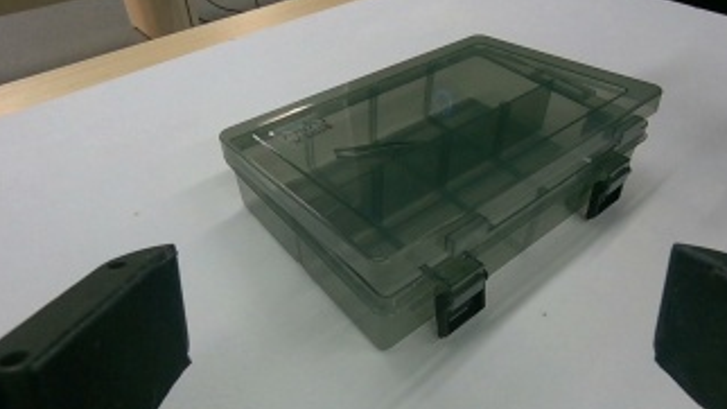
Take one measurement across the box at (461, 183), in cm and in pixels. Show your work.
True size: about 21.8 cm
Edges: (285, 249), (655, 112)
Size in the image = sqrt((655 - 285)^2 + (249 - 112)^2) = 395 px
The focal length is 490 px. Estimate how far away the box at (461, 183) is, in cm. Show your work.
Distance = focal length * true size / size in the image = 490 * 21.8 / 395 = 27.0 cm
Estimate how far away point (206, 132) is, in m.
0.36
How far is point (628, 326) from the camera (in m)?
0.22
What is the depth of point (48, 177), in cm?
33.1
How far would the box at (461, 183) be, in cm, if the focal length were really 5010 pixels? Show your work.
Distance = focal length * true size / size in the image = 5010 * 21.8 / 395 = 276.5 cm
